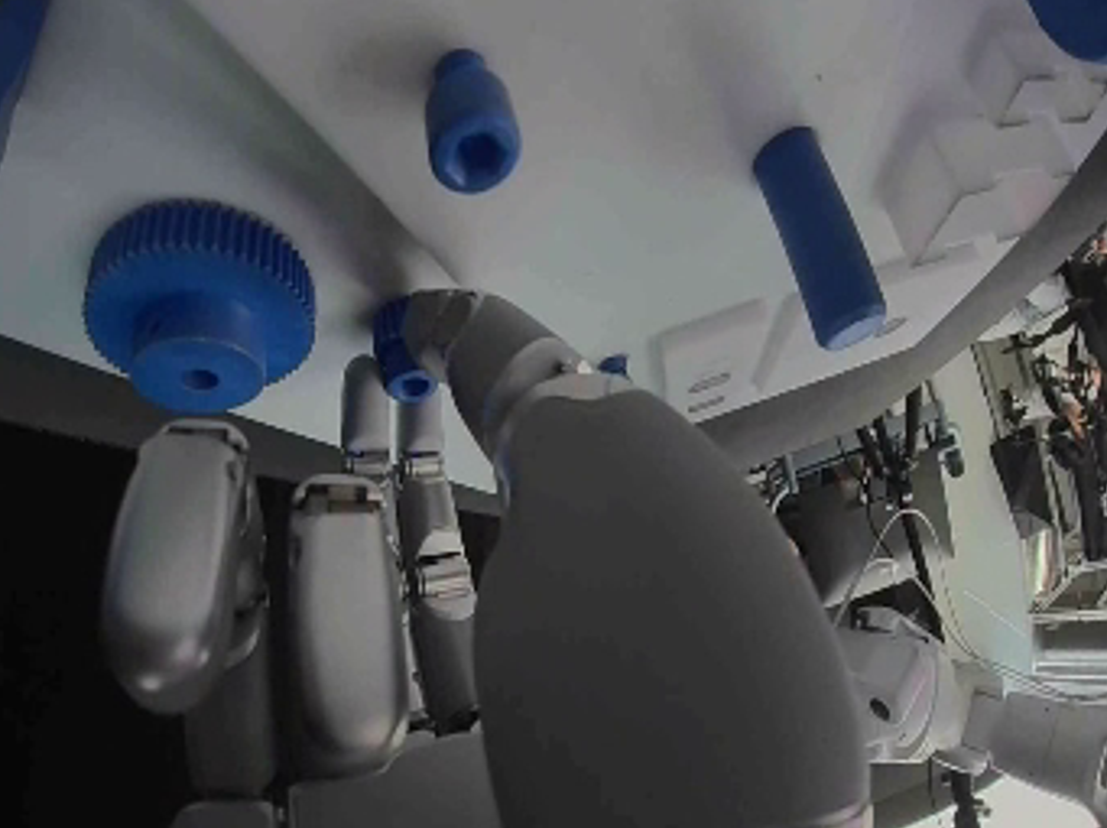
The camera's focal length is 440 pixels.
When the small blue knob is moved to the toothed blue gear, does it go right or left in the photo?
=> Left
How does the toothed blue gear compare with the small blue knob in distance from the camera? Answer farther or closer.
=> Farther
